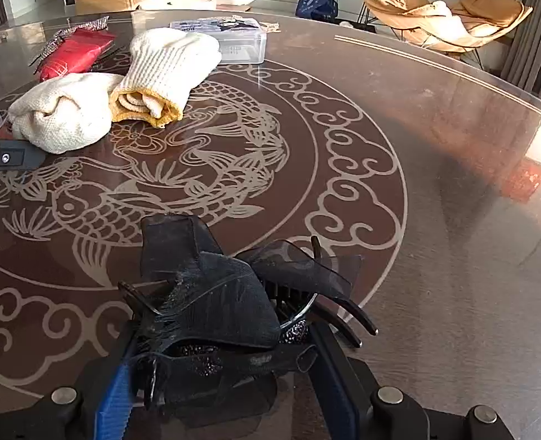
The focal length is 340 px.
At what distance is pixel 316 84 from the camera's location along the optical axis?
0.914 feet

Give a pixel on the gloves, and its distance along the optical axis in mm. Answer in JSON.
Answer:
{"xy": [118, 99], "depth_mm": 205}

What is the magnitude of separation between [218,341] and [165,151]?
13.8 centimetres

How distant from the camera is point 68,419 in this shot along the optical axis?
0.056m

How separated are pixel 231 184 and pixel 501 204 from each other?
185 millimetres

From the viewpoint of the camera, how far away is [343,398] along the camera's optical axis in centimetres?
7.4

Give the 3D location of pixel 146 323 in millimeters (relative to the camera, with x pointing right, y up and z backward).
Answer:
(-37, -31, -95)

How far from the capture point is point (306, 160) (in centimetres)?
20.3

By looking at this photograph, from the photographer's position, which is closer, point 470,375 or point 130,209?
point 470,375

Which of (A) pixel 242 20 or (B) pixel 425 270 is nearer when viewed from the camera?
(B) pixel 425 270

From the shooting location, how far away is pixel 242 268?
10.7 centimetres

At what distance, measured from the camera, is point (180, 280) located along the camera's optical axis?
10.4 cm

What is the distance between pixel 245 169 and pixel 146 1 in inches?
118.34

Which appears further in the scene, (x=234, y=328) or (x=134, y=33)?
(x=134, y=33)

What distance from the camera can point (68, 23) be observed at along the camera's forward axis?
0.441 m

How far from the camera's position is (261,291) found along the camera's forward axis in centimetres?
10.3

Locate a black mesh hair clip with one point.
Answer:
(229, 310)

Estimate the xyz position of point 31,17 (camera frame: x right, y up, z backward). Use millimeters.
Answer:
(-2507, 2326, -2595)

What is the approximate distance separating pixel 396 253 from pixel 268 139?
0.346 ft
